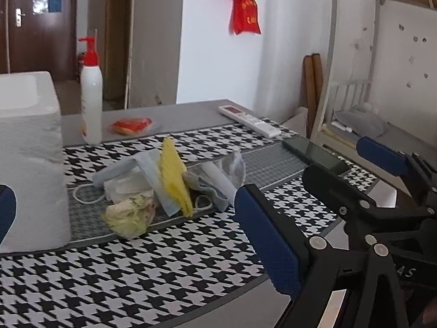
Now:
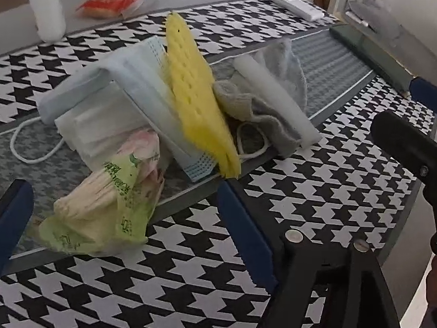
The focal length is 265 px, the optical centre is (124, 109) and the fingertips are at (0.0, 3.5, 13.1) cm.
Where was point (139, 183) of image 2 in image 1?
[143, 208]
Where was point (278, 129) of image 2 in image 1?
[214, 194]
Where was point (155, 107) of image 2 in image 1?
[155, 179]
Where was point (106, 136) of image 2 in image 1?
[129, 192]
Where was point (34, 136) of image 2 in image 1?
[87, 192]
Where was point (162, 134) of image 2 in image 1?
[156, 191]
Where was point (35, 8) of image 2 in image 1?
[87, 123]
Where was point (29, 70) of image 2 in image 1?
[80, 159]
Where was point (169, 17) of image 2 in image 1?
[166, 139]
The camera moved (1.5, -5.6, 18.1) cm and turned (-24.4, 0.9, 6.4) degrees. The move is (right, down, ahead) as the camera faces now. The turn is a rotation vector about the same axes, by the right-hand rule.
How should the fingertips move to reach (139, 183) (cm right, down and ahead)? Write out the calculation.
Match in image 1: (143, 208)
Lens distortion: too large to triangulate
Depth by eye ≈ 12.9 cm
Right of the camera = (x - centre x) × depth / focal length = (139 - 124) × 12.9 / 265 = 0.7 cm
Down from the camera = (y - centre y) × depth / focal length = (183 - 109) × 12.9 / 265 = 3.6 cm
From the fingertips = (right, down, depth) - fingertips = (0.7, 3.6, 12.9) - (0.0, 3.5, 13.1) = (0.7, 0.1, -0.2) cm
Between the fingers? yes
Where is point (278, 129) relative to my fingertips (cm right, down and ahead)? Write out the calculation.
Match in image 1: (214, 194)
Lens distortion: too large to triangulate
Depth by eye ≈ 15.0 cm
Right of the camera ≈ 10.0 cm
Down from the camera ≈ 1.3 cm
From the fingertips = (right, down, depth) - fingertips = (10.0, 1.3, 15.0) - (0.0, 3.5, 13.1) = (10.0, -2.2, 1.9) cm
Between the fingers? no
